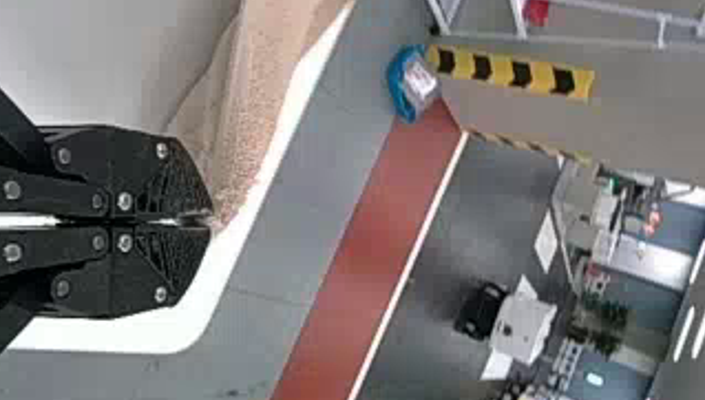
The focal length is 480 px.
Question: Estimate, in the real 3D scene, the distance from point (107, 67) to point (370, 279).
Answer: about 237 cm

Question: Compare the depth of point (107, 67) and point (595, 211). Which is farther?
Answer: point (595, 211)

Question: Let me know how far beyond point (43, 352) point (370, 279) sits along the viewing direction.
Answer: about 144 cm

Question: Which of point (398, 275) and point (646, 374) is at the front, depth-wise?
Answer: point (398, 275)

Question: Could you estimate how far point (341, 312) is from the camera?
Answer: about 249 cm

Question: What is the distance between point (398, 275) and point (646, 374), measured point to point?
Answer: about 1207 cm

